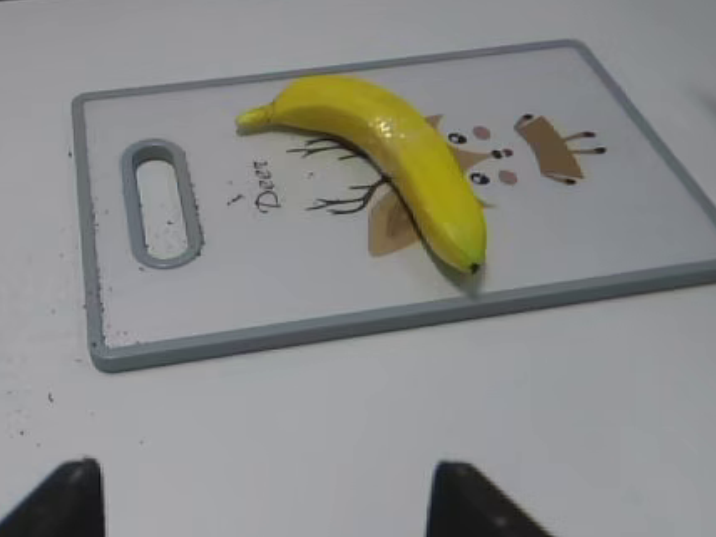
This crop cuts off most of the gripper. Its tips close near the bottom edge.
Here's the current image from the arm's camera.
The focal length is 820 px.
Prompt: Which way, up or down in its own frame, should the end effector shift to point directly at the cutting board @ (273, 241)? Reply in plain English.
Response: In gripper coordinates, the vertical direction toward the cutting board @ (273, 241) is down.

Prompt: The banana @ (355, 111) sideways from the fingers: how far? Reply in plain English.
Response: The sideways correction needed to align the end effector with the banana @ (355, 111) is 5.8 centimeters to the right.

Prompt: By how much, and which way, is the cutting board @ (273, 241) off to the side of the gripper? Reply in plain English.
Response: Relative to the jaws, the side-to-side position of the cutting board @ (273, 241) is 0.9 centimeters to the right.

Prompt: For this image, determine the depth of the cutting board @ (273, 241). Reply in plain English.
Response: The z-distance from the camera to the cutting board @ (273, 241) is 46.4 centimeters.

